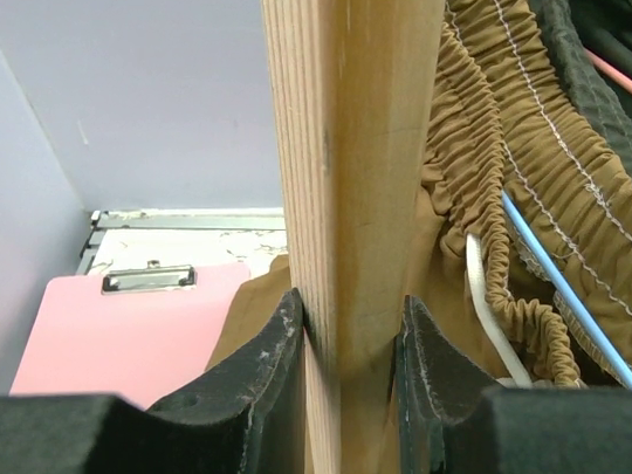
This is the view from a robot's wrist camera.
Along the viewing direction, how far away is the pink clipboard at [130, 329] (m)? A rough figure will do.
approximately 0.55 meters

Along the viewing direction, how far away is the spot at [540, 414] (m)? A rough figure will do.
approximately 0.03 meters

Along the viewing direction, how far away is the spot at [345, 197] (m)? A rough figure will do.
approximately 0.08 meters

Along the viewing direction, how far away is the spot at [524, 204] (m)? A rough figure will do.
approximately 0.16 meters

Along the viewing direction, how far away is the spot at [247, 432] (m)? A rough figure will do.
approximately 0.06 meters

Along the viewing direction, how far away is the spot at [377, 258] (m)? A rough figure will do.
approximately 0.09 meters

